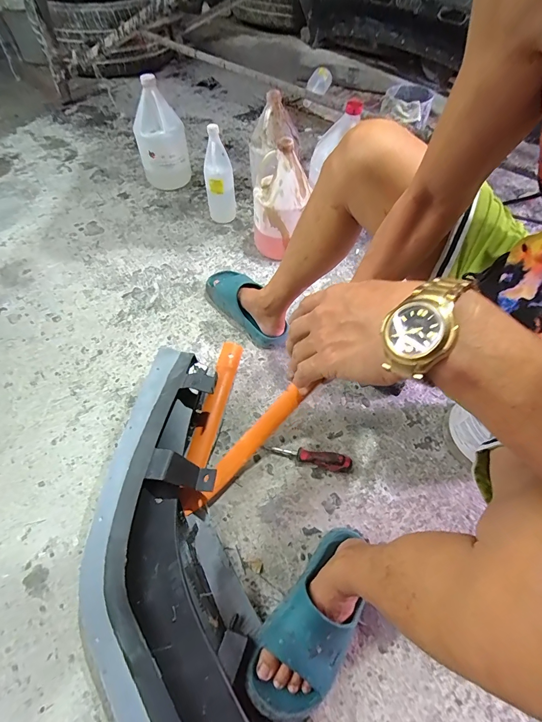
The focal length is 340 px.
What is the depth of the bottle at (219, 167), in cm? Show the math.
Endpoints: (212, 123), (224, 224)
Real size ≈ 29.9 cm
Size in pixels = sqrt((224 - 212)^2 + (224 - 123)^2) = 102 px
Distance = focal length * real size / size in pixels = 340 * 29.9 / 102 = 99.7 cm
